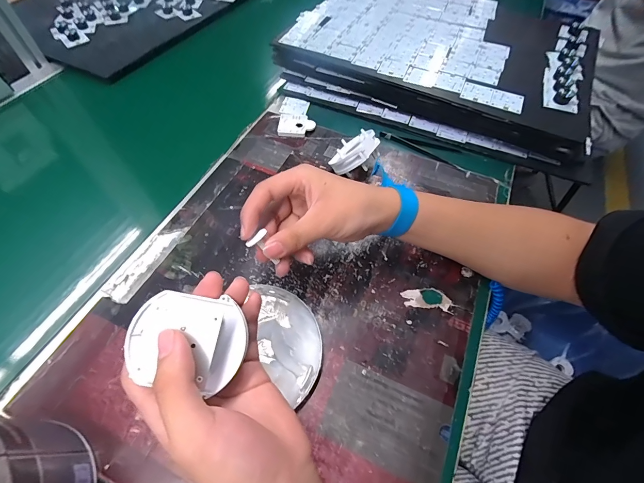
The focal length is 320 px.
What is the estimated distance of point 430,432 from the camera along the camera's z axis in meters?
0.278

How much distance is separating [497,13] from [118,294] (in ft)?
2.544

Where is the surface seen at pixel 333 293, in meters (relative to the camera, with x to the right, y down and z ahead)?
(0.012, 0.057, 0.347)

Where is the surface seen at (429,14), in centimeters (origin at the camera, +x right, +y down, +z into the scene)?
(20.0, -42.4, 59.1)

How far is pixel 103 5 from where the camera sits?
0.681 metres

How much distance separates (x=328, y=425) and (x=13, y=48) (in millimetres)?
787

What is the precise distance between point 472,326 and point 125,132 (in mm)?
870

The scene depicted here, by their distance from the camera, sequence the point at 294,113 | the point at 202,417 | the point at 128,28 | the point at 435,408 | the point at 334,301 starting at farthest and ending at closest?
the point at 128,28, the point at 294,113, the point at 334,301, the point at 435,408, the point at 202,417

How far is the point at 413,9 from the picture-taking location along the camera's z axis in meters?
0.600

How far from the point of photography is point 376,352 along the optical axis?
1.028 ft

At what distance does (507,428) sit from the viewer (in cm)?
42.5

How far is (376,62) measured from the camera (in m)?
0.494

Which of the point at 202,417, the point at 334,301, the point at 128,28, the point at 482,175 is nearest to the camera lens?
the point at 202,417

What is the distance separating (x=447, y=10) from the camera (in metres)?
0.610

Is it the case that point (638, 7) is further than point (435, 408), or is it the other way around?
point (638, 7)

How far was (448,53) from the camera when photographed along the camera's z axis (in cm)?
51.7

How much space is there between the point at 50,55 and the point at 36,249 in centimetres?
75.4

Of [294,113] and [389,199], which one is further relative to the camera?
[294,113]

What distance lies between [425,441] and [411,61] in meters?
0.513

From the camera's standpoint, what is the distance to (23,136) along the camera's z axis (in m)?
0.574

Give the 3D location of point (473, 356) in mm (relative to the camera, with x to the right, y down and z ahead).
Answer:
(152, 115, 317)

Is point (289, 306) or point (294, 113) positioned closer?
point (289, 306)

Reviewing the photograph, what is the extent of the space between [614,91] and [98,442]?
1153 mm
